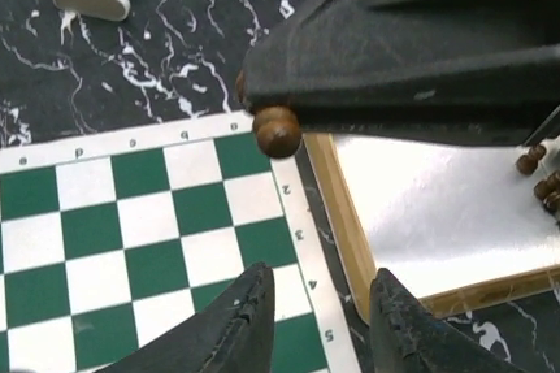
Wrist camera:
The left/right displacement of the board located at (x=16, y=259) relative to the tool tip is 19.8 cm left.
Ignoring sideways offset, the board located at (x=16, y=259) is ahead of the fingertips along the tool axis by 12.3 cm.
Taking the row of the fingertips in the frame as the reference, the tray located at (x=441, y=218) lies above it.
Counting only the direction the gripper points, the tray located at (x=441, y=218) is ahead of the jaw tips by 17.8 cm.
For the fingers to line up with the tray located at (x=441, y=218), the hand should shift 8.4 cm right.
